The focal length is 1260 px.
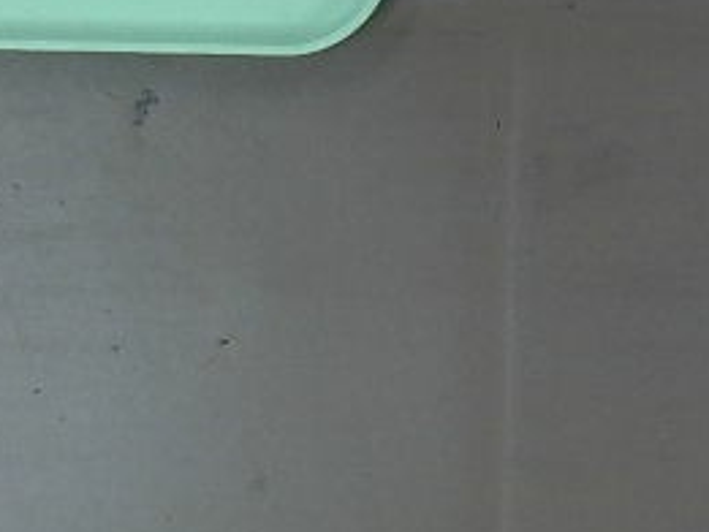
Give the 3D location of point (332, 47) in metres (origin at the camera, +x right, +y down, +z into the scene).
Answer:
(-0.007, -0.071, 0.417)

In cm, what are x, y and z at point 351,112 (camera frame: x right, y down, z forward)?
(-0.1, -5.1, 42.1)

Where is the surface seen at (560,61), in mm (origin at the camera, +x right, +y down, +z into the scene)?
(68, -67, 415)

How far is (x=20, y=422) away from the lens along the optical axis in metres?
0.444

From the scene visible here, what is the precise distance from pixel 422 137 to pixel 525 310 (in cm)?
6.9

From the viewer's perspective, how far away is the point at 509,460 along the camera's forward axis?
0.439 m

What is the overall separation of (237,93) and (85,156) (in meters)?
0.055

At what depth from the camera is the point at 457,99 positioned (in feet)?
1.373

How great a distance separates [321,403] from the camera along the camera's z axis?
17.24 inches

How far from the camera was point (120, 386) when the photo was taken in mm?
440

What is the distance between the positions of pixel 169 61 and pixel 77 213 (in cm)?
6.0

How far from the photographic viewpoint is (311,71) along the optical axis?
0.419 m

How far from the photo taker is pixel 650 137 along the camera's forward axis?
418mm

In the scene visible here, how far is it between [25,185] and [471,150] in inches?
5.86

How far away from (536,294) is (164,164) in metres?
0.132

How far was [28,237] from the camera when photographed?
433 mm

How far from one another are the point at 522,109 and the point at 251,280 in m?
0.108

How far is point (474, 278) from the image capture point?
1.406 ft
